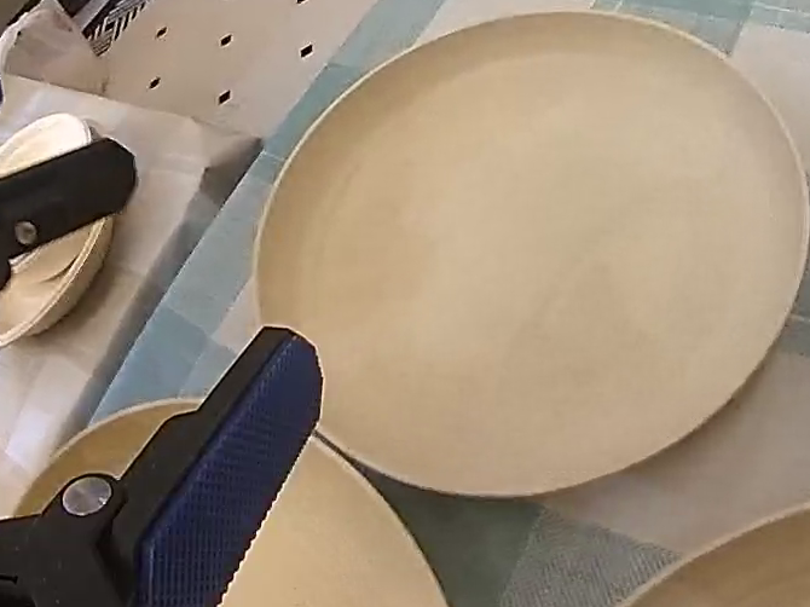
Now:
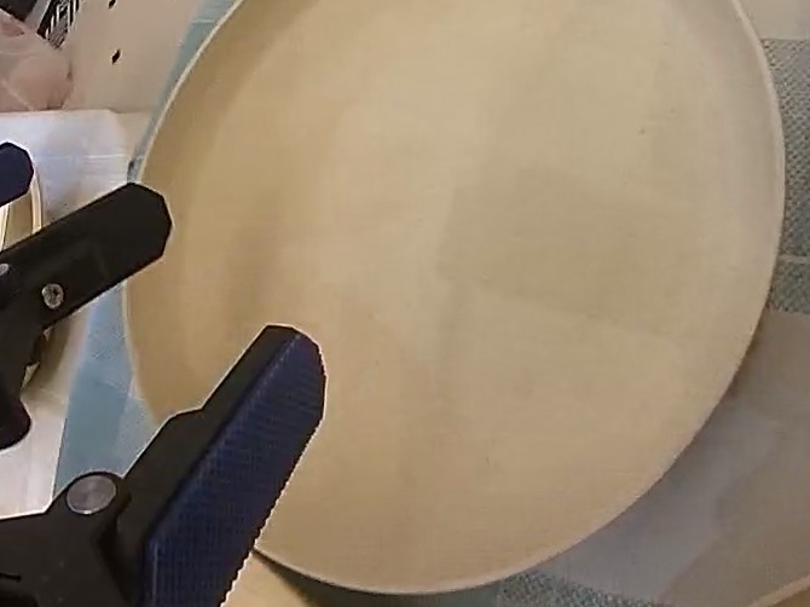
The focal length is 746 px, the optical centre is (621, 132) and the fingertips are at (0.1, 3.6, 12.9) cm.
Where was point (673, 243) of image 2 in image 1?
[711, 293]
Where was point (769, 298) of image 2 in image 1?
[777, 338]
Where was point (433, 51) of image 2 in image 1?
[548, 130]
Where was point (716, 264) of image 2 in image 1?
[737, 310]
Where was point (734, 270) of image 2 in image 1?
[752, 316]
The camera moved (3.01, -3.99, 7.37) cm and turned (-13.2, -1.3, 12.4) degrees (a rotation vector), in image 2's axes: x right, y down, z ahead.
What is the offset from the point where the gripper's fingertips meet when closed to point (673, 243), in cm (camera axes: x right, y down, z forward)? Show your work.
Same point in image 1: (711, 293)
Lens distortion: small
Without the rotation = (711, 293) rotated by (13.2, 1.3, -12.4) degrees = (740, 96)
Shift in y = 96 - 243 = -147 px
Pixels from centre = 96 - 132 = -36 px
Depth = (focal length × move down - pixels from centre × move ahead) / shift = (746 × (-3.99) - (-36) × 7.37) / (-147) = (-2976.54 - (-265.32)) / (-147) = -2711.22 / (-147) = 18.4 cm
Right of the camera = (x - centre x) × depth / focal length = (673 - 621) × 18.4 / 746 = 1.3 cm
Down from the camera = (y - centre y) × depth / focal length = (243 - 132) × 18.4 / 746 = 2.7 cm
From the fingertips = (right, down, depth) - fingertips = (1.3, 2.7, 18.4) - (0.1, 3.6, 12.9) = (1.2, -0.9, 5.5) cm
Between the fingers? no
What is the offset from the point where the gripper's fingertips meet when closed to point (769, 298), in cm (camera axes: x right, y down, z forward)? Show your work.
Same point in image 1: (777, 338)
Lens distortion: small
Without the rotation = (777, 338) rotated by (13.2, 1.3, -12.4) degrees = (811, 124)
Shift in y = 124 - 298 = -174 px
Pixels from centre = 124 - 132 = -8 px
Depth = (focal length × move down - pixels from centre × move ahead) / shift = (746 × (-3.99) - (-8) × 7.37) / (-174) = (-2976.54 - (-58.96)) / (-174) = -2917.58 / (-174) = 16.8 cm
Right of the camera = (x - centre x) × depth / focal length = (769 - 621) × 16.8 / 746 = 3.3 cm
Down from the camera = (y - centre y) × depth / focal length = (298 - 132) × 16.8 / 746 = 3.7 cm
From the fingertips = (right, down, depth) - fingertips = (3.3, 3.7, 16.8) - (0.1, 3.6, 12.9) = (3.2, 0.1, 3.9) cm
Between the fingers? no
